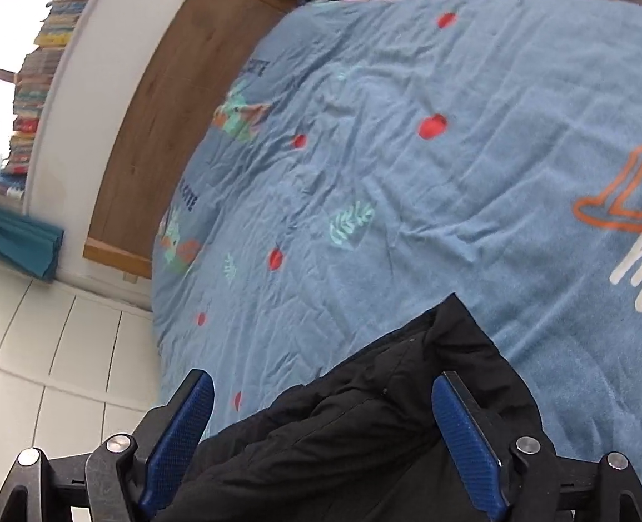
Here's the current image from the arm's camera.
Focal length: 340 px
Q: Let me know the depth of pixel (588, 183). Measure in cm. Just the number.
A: 20.0
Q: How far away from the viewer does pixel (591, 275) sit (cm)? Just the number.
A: 18.6
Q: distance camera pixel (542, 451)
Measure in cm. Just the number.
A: 6.2
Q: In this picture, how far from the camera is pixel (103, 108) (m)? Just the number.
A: 1.183
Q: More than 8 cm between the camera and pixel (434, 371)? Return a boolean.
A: true
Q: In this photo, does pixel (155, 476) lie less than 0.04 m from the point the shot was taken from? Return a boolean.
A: false
